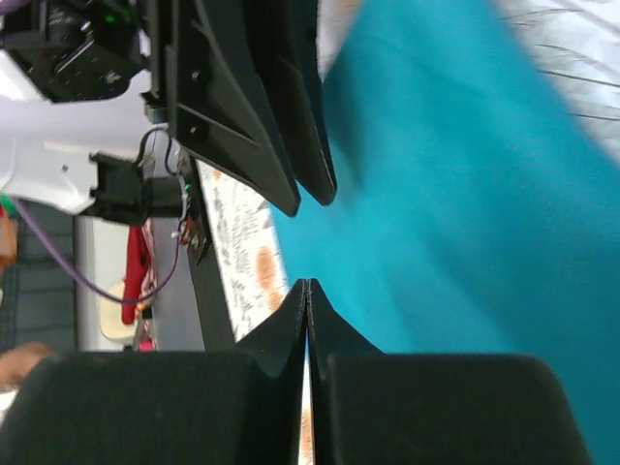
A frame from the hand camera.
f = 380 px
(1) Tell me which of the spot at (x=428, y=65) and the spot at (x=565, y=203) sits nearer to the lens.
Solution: the spot at (x=565, y=203)
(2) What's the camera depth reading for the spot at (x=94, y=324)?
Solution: approximately 227.4 cm
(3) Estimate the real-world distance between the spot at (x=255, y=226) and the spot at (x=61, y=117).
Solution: approximately 56.2 cm
